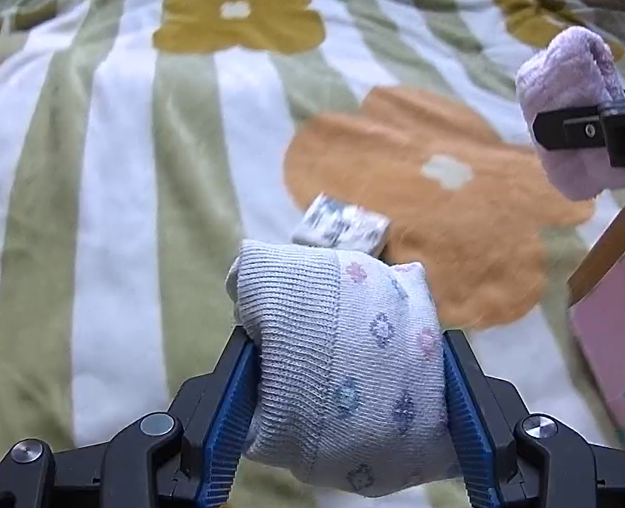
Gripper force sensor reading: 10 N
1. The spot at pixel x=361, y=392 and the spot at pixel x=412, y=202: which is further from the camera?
The spot at pixel x=412, y=202.
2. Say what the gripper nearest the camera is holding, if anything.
It is holding a folded or rolled white knitted item, likely a sock, with small pastel flower patterns.
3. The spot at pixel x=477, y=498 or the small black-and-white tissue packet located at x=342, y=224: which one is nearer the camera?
The spot at pixel x=477, y=498.
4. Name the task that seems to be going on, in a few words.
Picking up rolled fabric items
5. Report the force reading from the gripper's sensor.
The gripper force sensor reads 10 N.
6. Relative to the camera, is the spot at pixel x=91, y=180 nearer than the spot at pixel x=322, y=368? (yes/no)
No.
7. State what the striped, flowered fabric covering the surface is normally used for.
It looks like a blanket or bed cover, normally used for warmth or for covering a bed.
